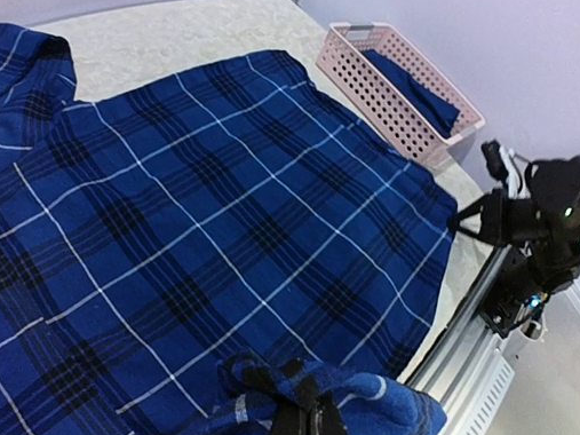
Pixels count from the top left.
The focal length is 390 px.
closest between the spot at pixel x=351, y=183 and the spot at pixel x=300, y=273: the spot at pixel x=300, y=273
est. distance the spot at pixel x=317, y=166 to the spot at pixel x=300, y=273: 0.16 meters
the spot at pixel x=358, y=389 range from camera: 0.10 meters
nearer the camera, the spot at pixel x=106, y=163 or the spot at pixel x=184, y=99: the spot at pixel x=106, y=163
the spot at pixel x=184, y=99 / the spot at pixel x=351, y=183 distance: 0.25 meters
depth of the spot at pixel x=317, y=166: 0.52 meters
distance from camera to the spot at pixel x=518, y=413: 0.44 meters
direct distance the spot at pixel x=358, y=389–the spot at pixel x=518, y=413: 0.52 meters
